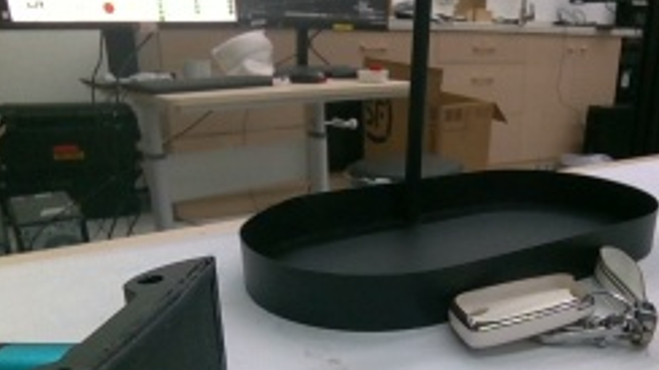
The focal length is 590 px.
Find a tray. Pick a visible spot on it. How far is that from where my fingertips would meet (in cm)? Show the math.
Where the fingertips would meet: pixel (460, 298), depth ≈ 11.4 cm
Tray: pixel (365, 255), depth ≈ 38.6 cm
Ahead = object depth - fingertip depth = 38.6 - 11.4 = 27.2 cm
Right of the fingertips ≈ -3.9 cm
Down from the fingertips ≈ -1.0 cm
Distance = √(ahead² + right² + down²) = √(27.2² + (-3.9)² + (-1.0)²) = 27.5 cm
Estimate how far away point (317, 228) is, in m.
0.410
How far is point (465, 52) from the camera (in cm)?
274.5
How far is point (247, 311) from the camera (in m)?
0.305
